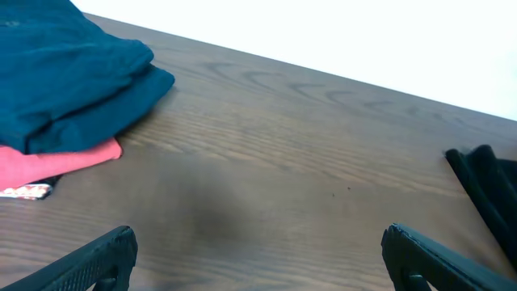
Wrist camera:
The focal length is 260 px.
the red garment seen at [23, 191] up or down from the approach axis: down
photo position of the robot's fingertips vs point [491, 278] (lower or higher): higher
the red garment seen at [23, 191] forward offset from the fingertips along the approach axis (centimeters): 18
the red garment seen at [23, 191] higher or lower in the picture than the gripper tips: higher
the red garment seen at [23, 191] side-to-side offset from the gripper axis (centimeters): 28 to the left
